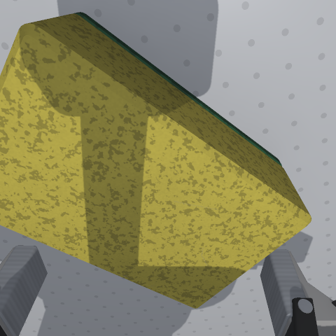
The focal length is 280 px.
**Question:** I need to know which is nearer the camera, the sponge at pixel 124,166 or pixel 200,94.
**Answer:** The sponge at pixel 124,166

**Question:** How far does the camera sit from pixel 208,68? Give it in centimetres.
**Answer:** 10.1 centimetres

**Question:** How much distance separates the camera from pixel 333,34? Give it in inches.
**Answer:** 3.6 inches

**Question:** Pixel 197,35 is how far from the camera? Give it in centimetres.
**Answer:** 9.5 centimetres

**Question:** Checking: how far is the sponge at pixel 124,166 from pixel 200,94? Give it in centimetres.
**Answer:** 4.6 centimetres

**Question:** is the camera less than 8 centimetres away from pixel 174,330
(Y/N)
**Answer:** N

